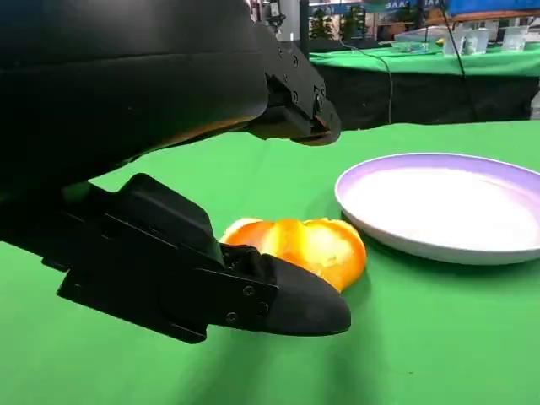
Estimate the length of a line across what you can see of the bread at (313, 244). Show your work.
True size ≈ 8.7 cm
Endpoints: (250, 217), (365, 267)
Size in the image = √((365 - 250)² + (267 - 217)²) = 125 px
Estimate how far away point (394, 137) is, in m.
0.526
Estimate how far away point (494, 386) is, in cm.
15.8
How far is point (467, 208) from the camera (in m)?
0.308
